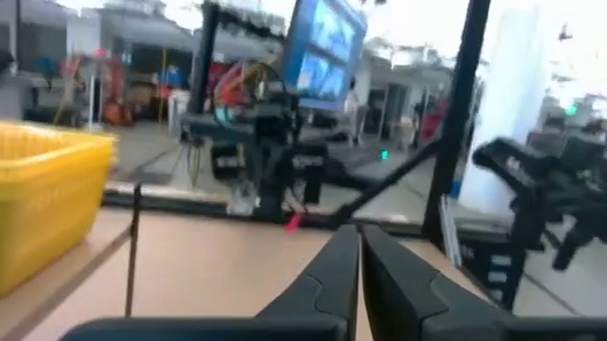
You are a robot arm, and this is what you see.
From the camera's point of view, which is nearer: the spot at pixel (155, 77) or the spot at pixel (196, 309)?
the spot at pixel (196, 309)
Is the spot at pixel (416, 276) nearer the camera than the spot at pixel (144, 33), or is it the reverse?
the spot at pixel (416, 276)
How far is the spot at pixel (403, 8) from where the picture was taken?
~350.4 cm
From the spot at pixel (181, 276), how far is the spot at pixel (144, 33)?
~366.7 cm
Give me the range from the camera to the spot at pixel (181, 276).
~44.7 cm
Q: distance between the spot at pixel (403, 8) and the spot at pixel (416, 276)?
~389.0 cm
